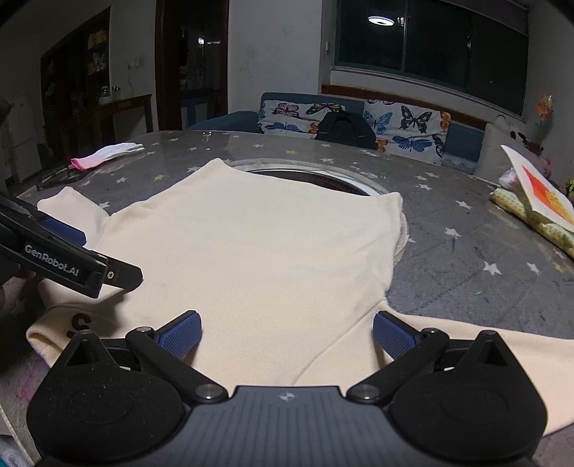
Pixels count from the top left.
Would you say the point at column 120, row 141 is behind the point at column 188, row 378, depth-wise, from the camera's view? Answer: Yes.
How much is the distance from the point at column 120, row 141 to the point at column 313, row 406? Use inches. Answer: 134.9 inches.
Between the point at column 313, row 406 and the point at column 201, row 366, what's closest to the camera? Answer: The point at column 313, row 406.
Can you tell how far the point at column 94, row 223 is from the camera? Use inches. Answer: 9.8 inches.
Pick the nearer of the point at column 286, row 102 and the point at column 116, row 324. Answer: The point at column 116, row 324.
